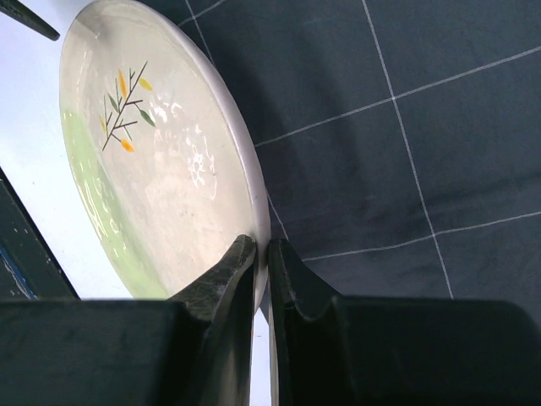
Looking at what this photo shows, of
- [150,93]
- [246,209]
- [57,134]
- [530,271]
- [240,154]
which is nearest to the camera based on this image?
[240,154]

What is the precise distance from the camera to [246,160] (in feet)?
0.416

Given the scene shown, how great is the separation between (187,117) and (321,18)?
9.4 cm

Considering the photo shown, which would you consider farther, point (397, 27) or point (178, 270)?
point (178, 270)

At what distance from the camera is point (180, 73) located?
154mm

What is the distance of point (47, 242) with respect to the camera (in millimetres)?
330

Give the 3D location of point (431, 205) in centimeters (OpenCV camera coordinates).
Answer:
(9.9, 0.3, 20.0)

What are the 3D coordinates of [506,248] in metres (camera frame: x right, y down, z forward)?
(0.143, 0.029, 0.197)

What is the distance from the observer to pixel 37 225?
1.068 feet

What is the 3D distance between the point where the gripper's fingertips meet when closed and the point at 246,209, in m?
0.016

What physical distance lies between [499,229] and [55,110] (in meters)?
0.329

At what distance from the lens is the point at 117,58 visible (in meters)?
0.183

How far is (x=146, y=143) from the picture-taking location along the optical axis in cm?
18.9

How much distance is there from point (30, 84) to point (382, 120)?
27.1cm

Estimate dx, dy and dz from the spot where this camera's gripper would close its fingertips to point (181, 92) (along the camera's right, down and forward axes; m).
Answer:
(-0.039, -0.070, 0.009)

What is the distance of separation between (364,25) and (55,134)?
0.828 feet

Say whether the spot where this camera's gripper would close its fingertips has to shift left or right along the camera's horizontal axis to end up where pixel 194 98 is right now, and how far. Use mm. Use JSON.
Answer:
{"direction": "left", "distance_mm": 32}

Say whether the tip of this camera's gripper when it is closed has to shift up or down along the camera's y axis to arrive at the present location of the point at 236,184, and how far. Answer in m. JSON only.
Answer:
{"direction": "up", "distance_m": 0.026}

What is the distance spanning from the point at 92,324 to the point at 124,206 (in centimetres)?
21.7

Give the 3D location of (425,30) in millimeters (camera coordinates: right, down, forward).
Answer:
(81, -88, 170)

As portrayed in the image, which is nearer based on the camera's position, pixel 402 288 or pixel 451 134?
pixel 451 134

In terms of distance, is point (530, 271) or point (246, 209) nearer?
point (246, 209)

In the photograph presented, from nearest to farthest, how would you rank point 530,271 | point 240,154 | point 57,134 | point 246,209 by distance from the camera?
point 240,154 → point 246,209 → point 530,271 → point 57,134

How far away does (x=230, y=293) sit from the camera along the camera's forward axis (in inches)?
3.09

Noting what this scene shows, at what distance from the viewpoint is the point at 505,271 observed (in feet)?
0.661

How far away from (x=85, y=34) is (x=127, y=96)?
1.78 inches

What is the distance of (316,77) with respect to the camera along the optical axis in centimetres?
19.4
